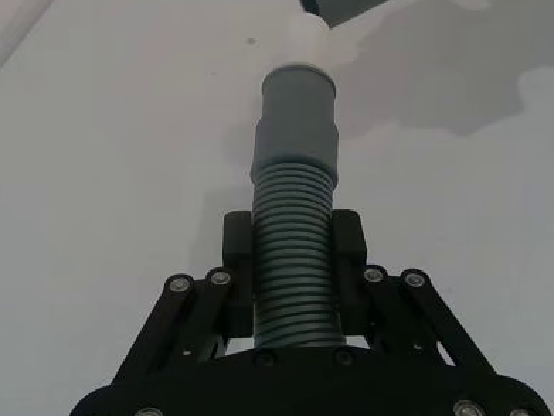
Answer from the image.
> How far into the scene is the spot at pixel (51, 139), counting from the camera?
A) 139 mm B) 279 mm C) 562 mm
B
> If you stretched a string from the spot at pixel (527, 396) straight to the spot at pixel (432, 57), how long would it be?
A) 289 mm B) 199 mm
B
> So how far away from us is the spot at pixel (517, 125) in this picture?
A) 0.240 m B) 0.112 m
A
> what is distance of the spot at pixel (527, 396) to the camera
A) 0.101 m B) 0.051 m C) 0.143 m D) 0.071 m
A
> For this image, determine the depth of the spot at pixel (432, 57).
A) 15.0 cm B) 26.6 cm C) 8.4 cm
B
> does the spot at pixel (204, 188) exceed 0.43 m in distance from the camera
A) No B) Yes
A
